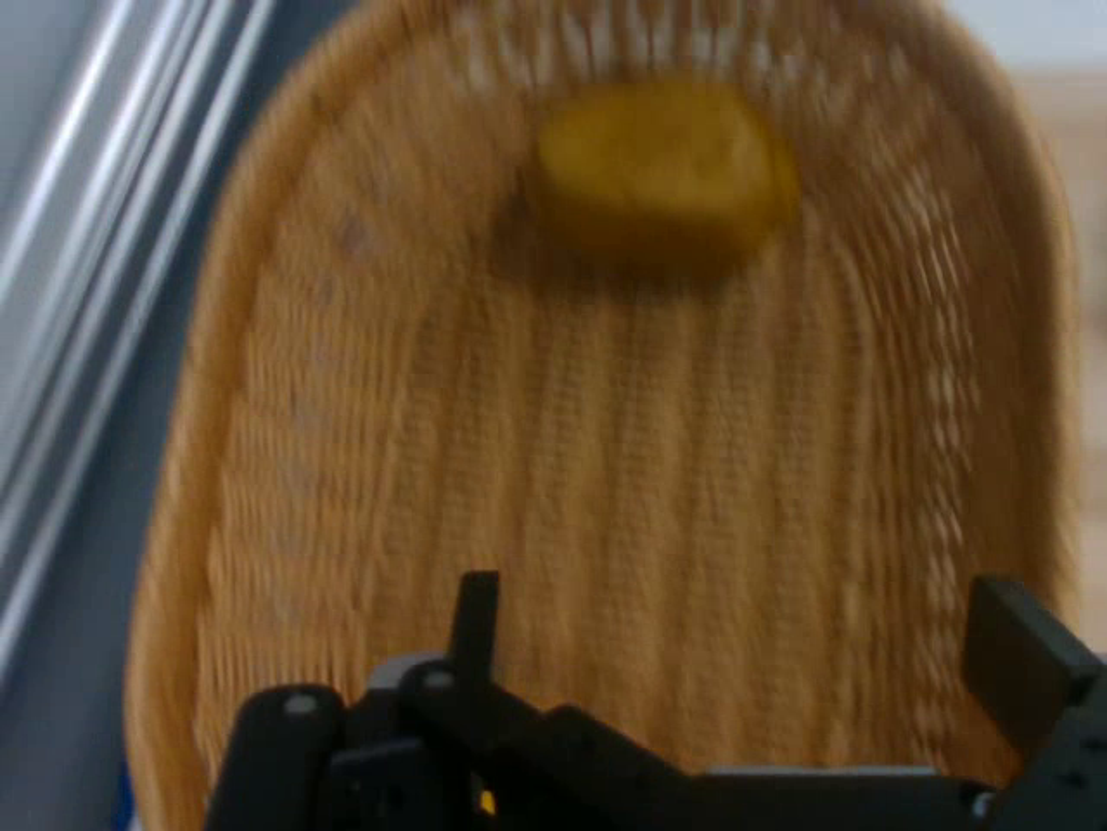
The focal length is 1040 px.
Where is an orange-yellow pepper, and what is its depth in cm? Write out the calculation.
Position in the image: (661, 168)
Endpoints: (543, 174), (796, 174)
Apparent size = 796 - 543 = 253 px
True size ≈ 8.7 cm
Distance = focal length × true size / apparent size = 1040 × 8.7 / 253 = 35.8 cm
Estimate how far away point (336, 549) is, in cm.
37.6
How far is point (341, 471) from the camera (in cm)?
38.0
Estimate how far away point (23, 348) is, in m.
0.422
